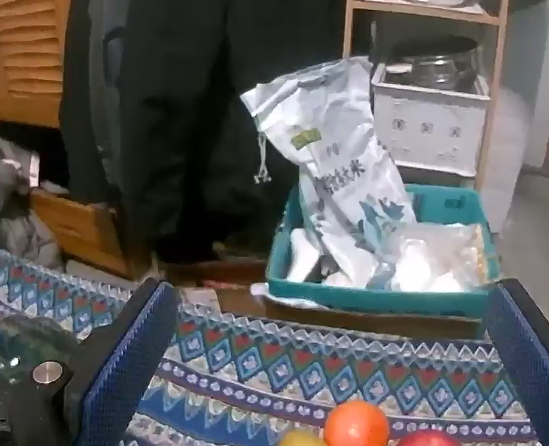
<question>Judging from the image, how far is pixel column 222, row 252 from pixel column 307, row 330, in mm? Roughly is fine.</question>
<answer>~566 millimetres</answer>
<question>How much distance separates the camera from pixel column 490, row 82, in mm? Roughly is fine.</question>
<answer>It's roughly 698 millimetres from the lens.</answer>
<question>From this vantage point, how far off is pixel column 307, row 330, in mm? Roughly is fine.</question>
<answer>510 millimetres, roughly.</answer>
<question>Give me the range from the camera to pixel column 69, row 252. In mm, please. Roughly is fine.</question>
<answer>1136 millimetres, roughly.</answer>
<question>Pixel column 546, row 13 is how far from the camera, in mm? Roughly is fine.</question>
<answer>The depth is 811 millimetres.</answer>
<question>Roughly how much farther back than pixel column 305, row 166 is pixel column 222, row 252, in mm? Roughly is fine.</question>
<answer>417 millimetres more distance.</answer>
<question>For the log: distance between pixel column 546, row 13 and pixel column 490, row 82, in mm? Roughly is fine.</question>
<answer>My estimate is 375 millimetres.</answer>
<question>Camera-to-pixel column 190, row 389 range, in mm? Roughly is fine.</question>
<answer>The depth is 448 millimetres.</answer>
